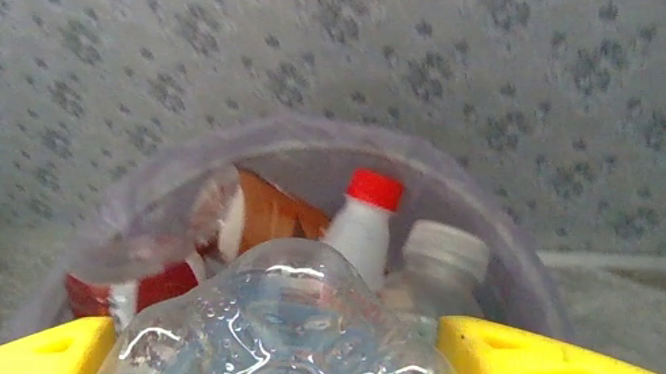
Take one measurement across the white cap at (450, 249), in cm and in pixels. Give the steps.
Real size ~ 4.1 cm
Opposite edges: (409, 236), (487, 261)
Size in the image = sqrt((487 - 409)**2 + (261 - 236)**2) = 82 px
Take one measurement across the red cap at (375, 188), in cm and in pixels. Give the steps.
Real size ~ 2.8 cm
Opposite edges: (350, 180), (399, 197)
Size in the image = sqrt((399 - 350)**2 + (197 - 180)**2) = 52 px
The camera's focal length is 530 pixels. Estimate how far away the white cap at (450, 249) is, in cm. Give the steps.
Depth = focal length * real size / size in the image = 530 * 4.1 / 82 = 26.5 cm
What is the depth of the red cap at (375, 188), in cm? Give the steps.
Depth = focal length * real size / size in the image = 530 * 2.8 / 52 = 28.5 cm
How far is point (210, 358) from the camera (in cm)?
7.3
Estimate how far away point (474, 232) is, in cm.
26.8
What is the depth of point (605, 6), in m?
0.339
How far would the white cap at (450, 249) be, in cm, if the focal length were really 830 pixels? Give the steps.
Depth = focal length * real size / size in the image = 830 * 4.1 / 82 = 41.5 cm
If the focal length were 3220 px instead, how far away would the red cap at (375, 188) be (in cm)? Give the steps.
Depth = focal length * real size / size in the image = 3220 * 2.8 / 52 = 173.4 cm
